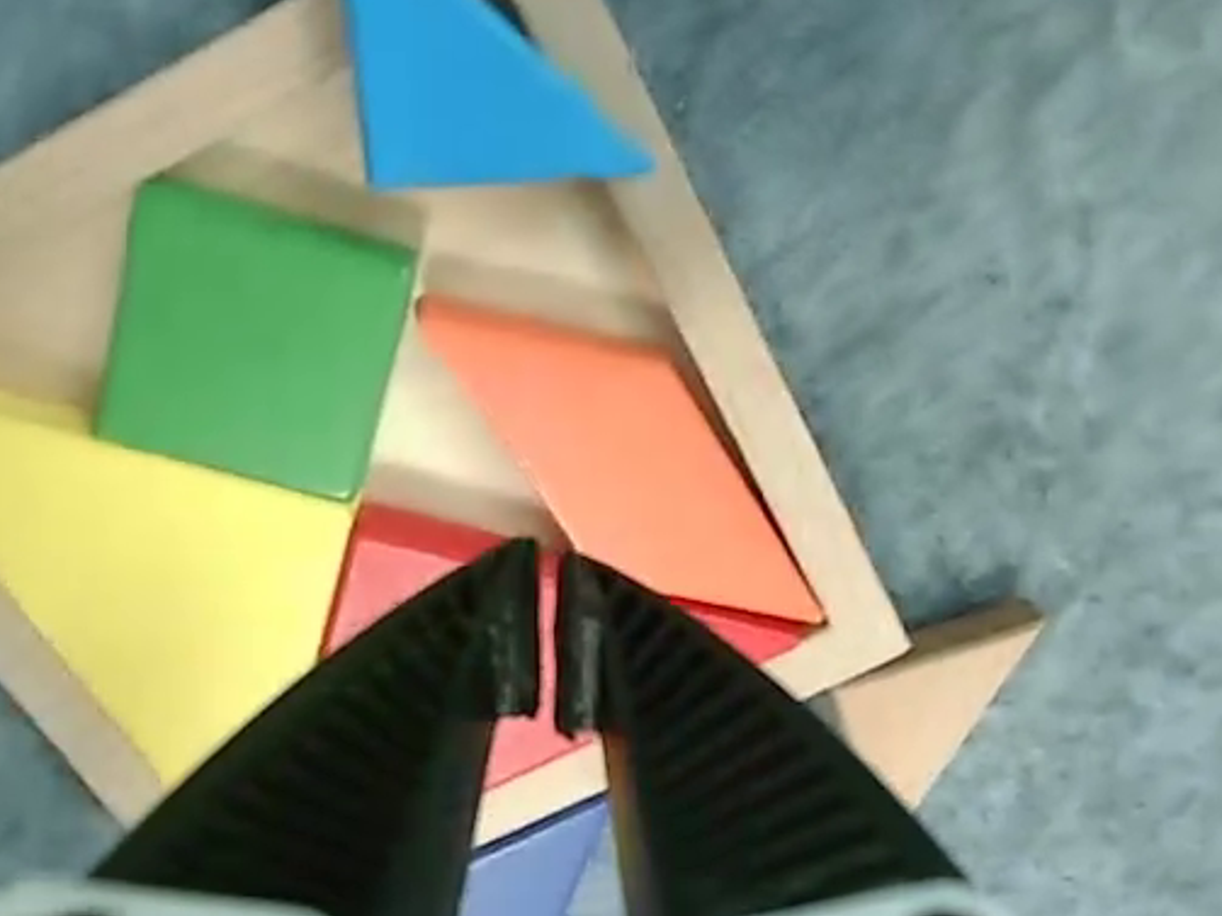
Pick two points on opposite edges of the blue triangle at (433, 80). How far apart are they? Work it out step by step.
True span ≈ 2.2 cm
Opposite edges: (365, 152), (498, 13)
Span in pixels = √((498 − 365)² + (152 − 13)²) = 192 px
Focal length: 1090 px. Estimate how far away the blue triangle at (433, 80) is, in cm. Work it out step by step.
Depth = focal length × true span / span in pixels = 1090 × 2.2 / 192 = 12.5 cm
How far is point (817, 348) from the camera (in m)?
0.159
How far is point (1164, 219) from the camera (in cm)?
15.5
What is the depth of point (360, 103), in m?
0.128
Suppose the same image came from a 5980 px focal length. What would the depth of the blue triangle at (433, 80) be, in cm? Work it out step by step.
Depth = focal length × true span / span in pixels = 5980 × 2.2 / 192 = 68.5 cm
